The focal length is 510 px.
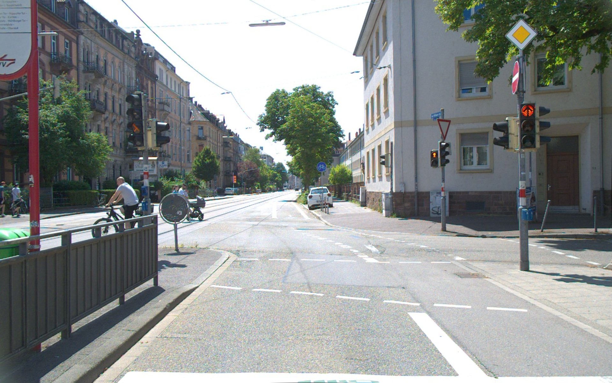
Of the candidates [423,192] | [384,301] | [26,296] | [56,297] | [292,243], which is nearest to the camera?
[26,296]

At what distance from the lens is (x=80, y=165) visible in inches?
1456

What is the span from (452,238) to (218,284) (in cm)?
921

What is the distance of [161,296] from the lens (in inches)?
266

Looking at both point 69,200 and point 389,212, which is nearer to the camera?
point 389,212

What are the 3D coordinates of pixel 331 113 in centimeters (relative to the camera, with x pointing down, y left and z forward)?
(-877, -251, 6312)

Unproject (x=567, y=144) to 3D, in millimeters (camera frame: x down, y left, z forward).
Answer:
(-1718, -10641, 21315)

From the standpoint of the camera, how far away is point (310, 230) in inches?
748

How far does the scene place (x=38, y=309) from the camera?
420cm

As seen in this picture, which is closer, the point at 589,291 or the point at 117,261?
the point at 117,261

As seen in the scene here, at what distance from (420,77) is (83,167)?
25.8 m

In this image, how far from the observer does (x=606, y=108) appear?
1996 cm

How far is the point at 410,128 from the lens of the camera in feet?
75.9

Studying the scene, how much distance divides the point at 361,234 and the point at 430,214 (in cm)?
644

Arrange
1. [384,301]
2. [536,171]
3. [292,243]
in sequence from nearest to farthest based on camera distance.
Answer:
[384,301] < [292,243] < [536,171]

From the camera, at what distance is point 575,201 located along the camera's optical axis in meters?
21.2

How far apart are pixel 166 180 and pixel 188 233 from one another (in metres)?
54.3

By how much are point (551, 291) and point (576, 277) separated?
133 centimetres

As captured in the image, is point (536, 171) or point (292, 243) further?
point (536, 171)

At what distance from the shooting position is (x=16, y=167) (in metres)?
39.7

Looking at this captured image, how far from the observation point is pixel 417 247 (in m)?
13.2

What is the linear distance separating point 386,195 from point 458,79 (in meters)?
5.83

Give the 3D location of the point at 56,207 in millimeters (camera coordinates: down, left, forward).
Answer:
(1262, 17633, 35637)
